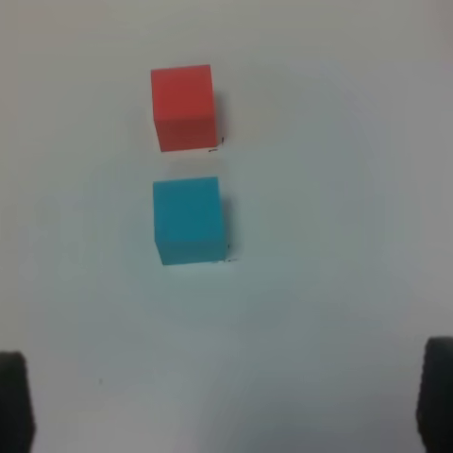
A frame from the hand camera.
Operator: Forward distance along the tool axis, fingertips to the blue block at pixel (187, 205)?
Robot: 22.0 centimeters
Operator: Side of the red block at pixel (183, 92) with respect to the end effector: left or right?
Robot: left
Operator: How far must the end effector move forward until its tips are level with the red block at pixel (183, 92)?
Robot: 28.0 centimeters
